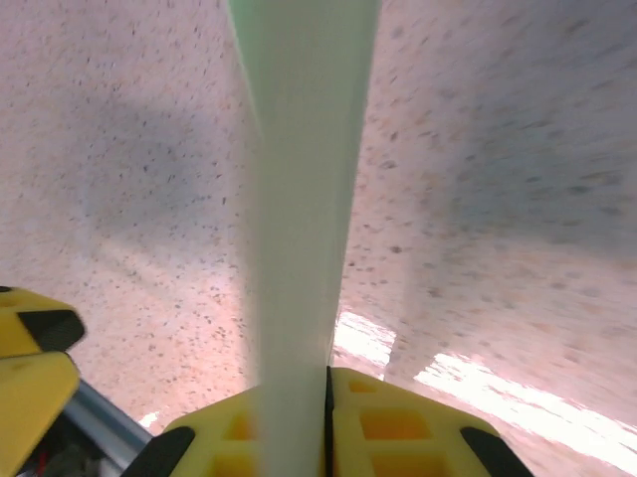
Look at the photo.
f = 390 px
Can you tell me which is farther away, the spot at pixel (261,232) or the spot at pixel (87,288)? Answer: spot at pixel (87,288)
Can you tell me which is farther away, the spot at pixel (584,293) or the spot at pixel (8,215)? Answer: spot at pixel (8,215)
Can you tell me which is farther away, the spot at pixel (348,334) or the spot at pixel (361,456)? Answer: spot at pixel (348,334)
what depth is the spot at pixel (310,344) at
(in mm) Just the number. Answer: 100
need distance the spot at pixel (87,288) to the spot at pixel (361,456)
(in mm) Just the number. Answer: 322
